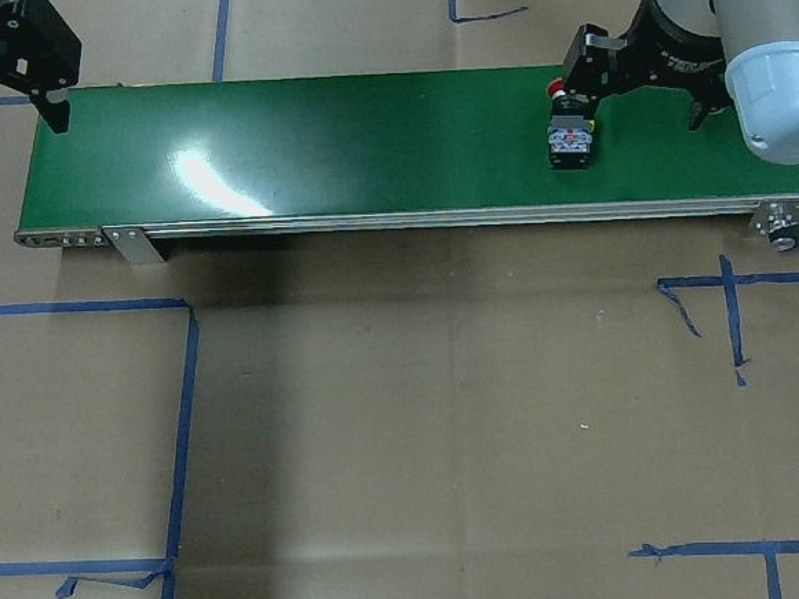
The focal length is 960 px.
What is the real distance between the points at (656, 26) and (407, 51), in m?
0.407
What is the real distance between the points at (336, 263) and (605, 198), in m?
0.255
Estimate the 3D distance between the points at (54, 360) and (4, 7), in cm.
46.6
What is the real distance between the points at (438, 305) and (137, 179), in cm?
29.6
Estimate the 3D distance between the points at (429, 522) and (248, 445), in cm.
17.2
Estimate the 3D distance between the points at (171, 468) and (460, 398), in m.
0.257
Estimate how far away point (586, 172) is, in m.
0.847
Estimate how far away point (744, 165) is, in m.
0.842
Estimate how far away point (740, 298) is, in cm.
87.0
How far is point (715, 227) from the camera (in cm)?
89.7
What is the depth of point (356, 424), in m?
0.837
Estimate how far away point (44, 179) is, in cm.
87.8
